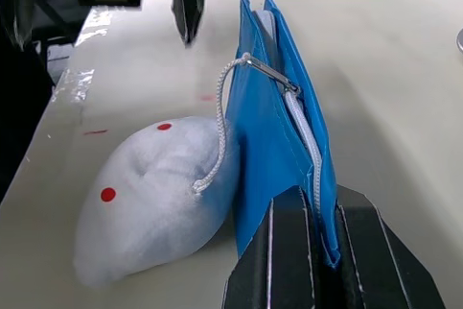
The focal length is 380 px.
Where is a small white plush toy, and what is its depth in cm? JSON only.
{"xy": [160, 196], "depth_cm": 15.0}
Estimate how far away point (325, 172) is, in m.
0.084
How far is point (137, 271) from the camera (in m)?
0.159
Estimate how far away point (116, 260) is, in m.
0.153
